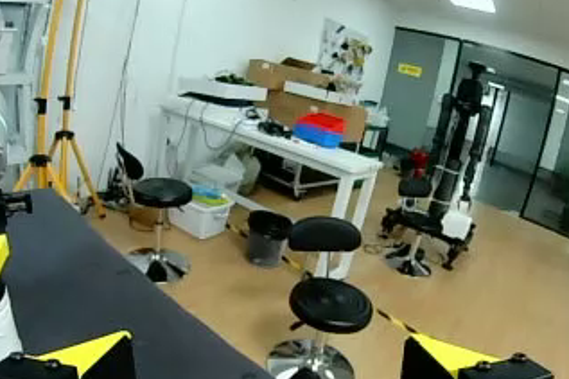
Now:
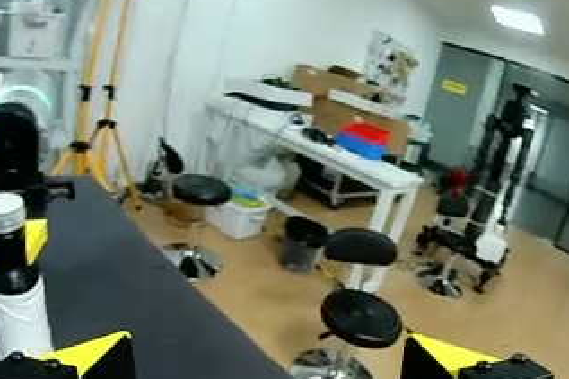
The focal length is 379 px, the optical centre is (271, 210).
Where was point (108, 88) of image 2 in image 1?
[64, 99]
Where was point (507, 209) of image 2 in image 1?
[469, 185]
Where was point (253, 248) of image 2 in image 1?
[219, 246]
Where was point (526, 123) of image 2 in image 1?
[484, 100]
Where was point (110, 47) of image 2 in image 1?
[63, 58]
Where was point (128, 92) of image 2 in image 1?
[83, 101]
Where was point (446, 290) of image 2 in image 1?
[414, 270]
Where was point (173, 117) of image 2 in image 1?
[130, 123]
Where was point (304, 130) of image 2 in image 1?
[260, 124]
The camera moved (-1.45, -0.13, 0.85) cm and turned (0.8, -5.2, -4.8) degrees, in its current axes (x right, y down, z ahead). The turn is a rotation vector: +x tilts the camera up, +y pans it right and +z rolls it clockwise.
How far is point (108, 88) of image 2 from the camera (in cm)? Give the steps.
Match in image 1: (64, 99)
Lens distortion: too large to triangulate
Depth by eye: about 194.3 cm
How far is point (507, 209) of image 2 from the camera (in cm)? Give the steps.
Match in image 1: (469, 185)
Lens distortion: too large to triangulate
Depth by eye: about 296.6 cm
